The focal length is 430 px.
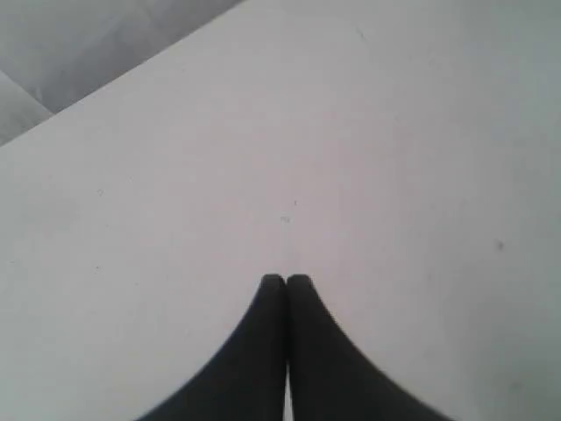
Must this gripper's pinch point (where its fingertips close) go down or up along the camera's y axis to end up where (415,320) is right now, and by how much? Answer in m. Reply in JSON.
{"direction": "down", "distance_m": 0.030}

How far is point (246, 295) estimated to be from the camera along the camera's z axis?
0.256 metres

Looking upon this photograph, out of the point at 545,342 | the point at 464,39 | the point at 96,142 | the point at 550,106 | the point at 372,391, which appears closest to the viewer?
the point at 372,391

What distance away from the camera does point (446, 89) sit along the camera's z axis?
296 millimetres

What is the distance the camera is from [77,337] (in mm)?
291

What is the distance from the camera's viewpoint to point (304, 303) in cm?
9.7

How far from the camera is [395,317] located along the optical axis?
21.2 centimetres

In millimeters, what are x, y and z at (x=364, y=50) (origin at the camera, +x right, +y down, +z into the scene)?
(72, -119, 368)

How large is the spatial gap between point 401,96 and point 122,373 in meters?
0.257

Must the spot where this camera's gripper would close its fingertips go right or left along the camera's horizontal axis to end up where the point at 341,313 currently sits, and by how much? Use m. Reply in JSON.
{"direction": "right", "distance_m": 0.031}

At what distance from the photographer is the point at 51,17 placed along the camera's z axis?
55.9 centimetres

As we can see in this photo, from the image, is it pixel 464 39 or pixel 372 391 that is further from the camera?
pixel 464 39

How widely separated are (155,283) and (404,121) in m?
0.201

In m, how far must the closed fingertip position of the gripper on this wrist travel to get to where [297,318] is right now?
0.029

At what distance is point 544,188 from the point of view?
222 millimetres

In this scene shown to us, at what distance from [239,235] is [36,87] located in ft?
1.597

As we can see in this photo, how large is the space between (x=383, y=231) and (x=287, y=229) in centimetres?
6.2

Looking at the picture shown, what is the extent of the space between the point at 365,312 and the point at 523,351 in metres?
0.070

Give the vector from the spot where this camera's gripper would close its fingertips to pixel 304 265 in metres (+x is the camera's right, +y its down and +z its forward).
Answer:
(0.013, 0.012, 0.133)

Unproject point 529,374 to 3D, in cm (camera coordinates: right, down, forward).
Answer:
(10.1, 7.4, 17.5)

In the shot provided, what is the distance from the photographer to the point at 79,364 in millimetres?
275

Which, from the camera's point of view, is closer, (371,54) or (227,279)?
(227,279)

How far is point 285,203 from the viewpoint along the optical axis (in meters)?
0.291

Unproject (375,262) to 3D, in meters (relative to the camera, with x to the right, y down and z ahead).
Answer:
(0.052, 0.039, 0.235)

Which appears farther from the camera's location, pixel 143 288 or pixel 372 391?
pixel 143 288

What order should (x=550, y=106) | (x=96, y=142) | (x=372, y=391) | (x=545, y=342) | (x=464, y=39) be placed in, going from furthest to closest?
1. (x=96, y=142)
2. (x=464, y=39)
3. (x=550, y=106)
4. (x=545, y=342)
5. (x=372, y=391)

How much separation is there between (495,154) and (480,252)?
6.5 centimetres
